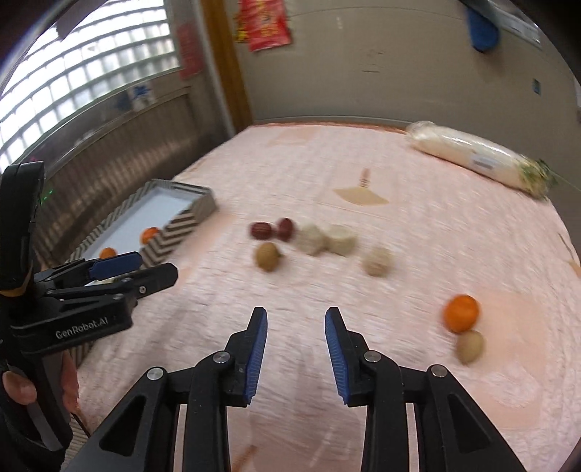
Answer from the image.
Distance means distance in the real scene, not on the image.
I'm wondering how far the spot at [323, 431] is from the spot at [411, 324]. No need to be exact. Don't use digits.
Four inches.

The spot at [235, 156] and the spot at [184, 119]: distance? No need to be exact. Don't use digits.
Twelve inches.

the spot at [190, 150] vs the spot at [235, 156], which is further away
The spot at [190, 150].

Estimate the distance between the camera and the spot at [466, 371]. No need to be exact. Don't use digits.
Five inches.

